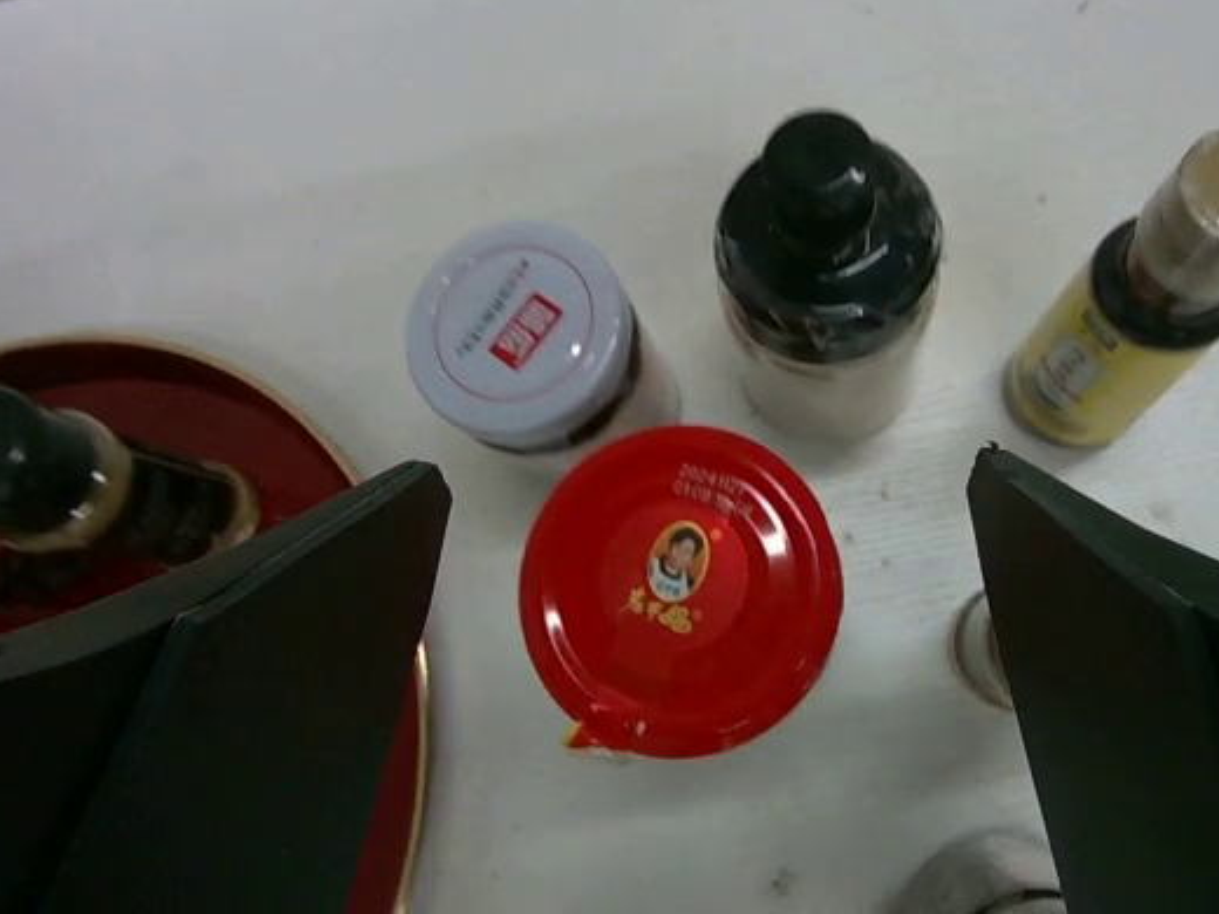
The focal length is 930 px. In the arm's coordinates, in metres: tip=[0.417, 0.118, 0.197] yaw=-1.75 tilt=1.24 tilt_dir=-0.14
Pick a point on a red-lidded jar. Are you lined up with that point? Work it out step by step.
Red-lidded jar: at (680, 561)
Where the gripper would land if lowered vertically: (734, 524)
Offset right in the image ≈ -0.011 m
Offset up in the image ≈ -0.007 m
Image right, in the arm's axes = (cos(yaw), sin(yaw)) = (cos(-1.75), sin(-1.75)) = (-0.178, -0.984)
Image up, in the arm's axes = (-sin(yaw), cos(yaw)) = (0.984, -0.178)
Move = offset right × image right + offset up × image up = -0.011 × (-0.178, -0.984) + (-0.007) × (0.984, -0.178) = (-0.005, 0.012) m
New position = tip + move = (0.417, 0.118) + (-0.005, 0.012) = (0.412, 0.130) m
Length of the move = √((-0.005)² + 0.012²) = 0.013 m
Lined up (within 0.02 m)? 0.013 < 0.02, so yes
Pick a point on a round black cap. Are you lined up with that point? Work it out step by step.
Round black cap: at (36, 451)
Where the gripper would land if lowered vertically: (734, 524)
Offset right in the image ≈ -0.188 m
Offset up in the image ≈ 0.030 m
Image right, in the arm's axes = (cos(yaw), sin(yaw)) = (cos(-1.75), sin(-1.75)) = (-0.178, -0.984)
Image up, in the arm's axes = (-sin(yaw), cos(yaw)) = (0.984, -0.178)
Move = offset right × image right + offset up × image up = -0.188 × (-0.178, -0.984) + 0.030 × (0.984, -0.178) = (0.063, 0.180) m
New position = tip + move = (0.417, 0.118) + (0.063, 0.180) = (0.480, 0.298) m
Length of the move = √(0.063² + 0.180²) = 0.191 m
Lined up (within 0.02 m)? 0.191 ≥ 0.02, so no
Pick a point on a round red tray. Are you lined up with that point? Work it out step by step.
Round red tray: at (186, 404)
Where the gripper would land if lowered vertically: (734, 524)
Offset right in the image ≈ -0.225 m
Offset up in the image ≈ 0.076 m
Image right, in the arm's axes = (cos(yaw), sin(yaw)) = (cos(-1.75), sin(-1.75)) = (-0.178, -0.984)
Image up, in the arm's axes = (-sin(yaw), cos(yaw)) = (0.984, -0.178)
Move = offset right × image right + offset up × image up = -0.225 × (-0.178, -0.984) + 0.076 × (0.984, -0.178) = (0.115, 0.208) m
New position = tip + move = (0.417, 0.118) + (0.115, 0.208) = (0.532, 0.326) m
Length of the move = √(0.115² + 0.208²) = 0.238 m
Lined up (within 0.02 m)? 0.238 ≥ 0.02, so no
